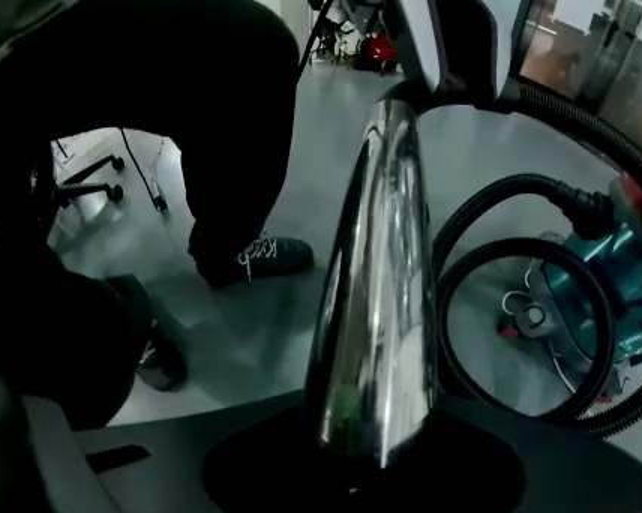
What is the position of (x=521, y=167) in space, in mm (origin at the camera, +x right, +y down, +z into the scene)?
(984, -492, 853)

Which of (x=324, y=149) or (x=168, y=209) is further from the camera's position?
(x=324, y=149)

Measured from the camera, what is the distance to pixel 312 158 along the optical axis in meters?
0.892

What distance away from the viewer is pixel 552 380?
297mm

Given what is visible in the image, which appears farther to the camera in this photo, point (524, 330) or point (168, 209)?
point (168, 209)

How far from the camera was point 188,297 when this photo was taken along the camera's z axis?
0.547 m

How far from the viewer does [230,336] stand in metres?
0.473

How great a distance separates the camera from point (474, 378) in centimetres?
34.8

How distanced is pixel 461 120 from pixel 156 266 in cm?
171.7

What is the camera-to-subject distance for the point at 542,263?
1.239ft

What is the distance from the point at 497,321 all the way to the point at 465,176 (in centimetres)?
64.5

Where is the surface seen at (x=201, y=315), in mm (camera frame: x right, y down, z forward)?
(-284, 133, 512)

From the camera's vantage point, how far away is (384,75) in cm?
188.0

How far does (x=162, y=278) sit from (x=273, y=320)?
1.208ft

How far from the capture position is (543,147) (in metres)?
1.021

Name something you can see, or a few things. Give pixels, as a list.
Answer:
- tube (374, 281)

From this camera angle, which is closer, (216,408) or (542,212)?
(216,408)

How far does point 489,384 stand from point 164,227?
102.2cm
